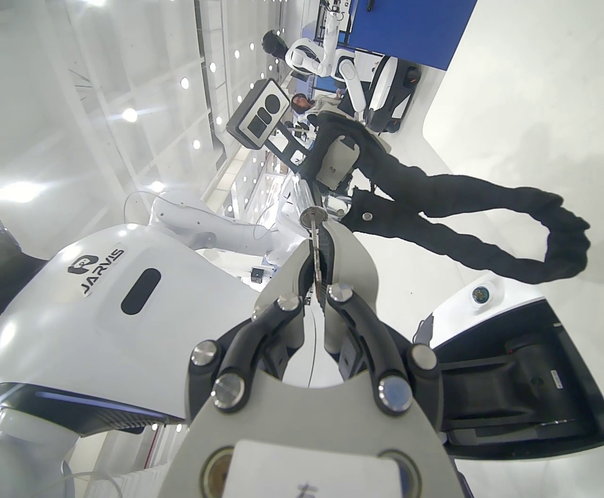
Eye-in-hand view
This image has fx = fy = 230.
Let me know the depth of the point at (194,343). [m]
Somewhere near 0.314 m.
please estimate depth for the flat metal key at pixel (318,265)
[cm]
11.3 cm.
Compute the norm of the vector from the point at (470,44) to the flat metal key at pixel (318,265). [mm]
That's roughly 620 mm.
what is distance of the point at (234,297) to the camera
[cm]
About 39.3 cm.
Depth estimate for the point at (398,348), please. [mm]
Looks like 74 mm.
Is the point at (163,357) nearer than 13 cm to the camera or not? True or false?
false
